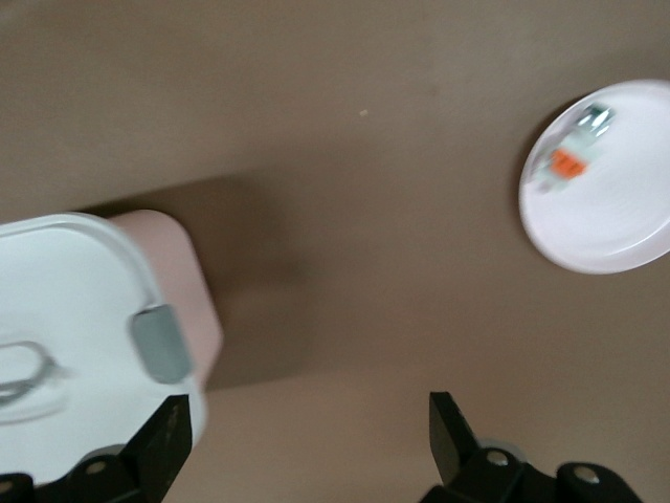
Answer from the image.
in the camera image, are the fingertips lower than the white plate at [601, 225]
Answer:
yes
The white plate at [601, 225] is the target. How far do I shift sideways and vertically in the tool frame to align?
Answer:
right 11.5 inches, then up 2.3 inches
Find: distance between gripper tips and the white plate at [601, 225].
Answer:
15.7 inches
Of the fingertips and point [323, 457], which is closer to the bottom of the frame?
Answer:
point [323, 457]
